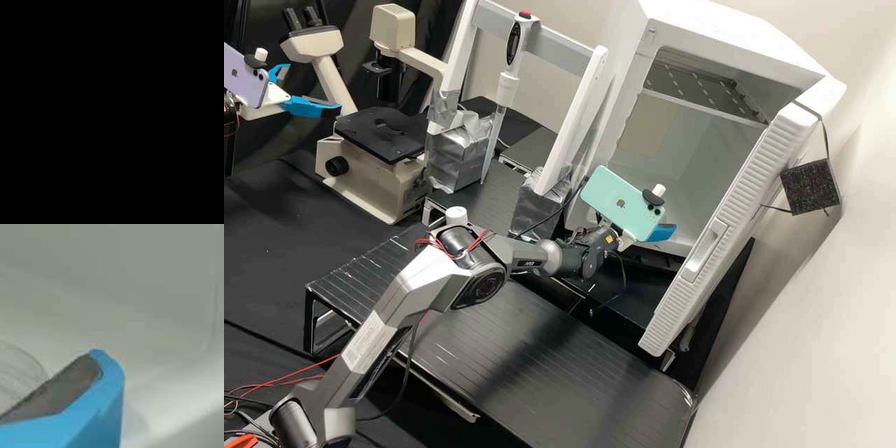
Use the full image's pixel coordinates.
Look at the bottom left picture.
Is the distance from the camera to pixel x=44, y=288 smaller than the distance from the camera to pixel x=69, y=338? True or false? false
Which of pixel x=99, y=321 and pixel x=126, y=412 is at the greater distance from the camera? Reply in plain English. Between pixel x=126, y=412 and pixel x=99, y=321, the one that lies farther from the camera is pixel x=99, y=321.
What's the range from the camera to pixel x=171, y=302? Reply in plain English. From where the picture was taken, pixel x=171, y=302 is about 0.271 meters away.
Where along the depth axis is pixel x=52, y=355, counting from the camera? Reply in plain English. Measured from the camera, pixel x=52, y=355 is 0.269 meters away.
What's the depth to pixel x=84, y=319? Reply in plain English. Pixel x=84, y=319 has a depth from the camera of 0.309 meters.
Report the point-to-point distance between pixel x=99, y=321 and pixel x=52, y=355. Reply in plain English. As the crow flies, pixel x=99, y=321 to pixel x=52, y=355 is 0.047 meters.
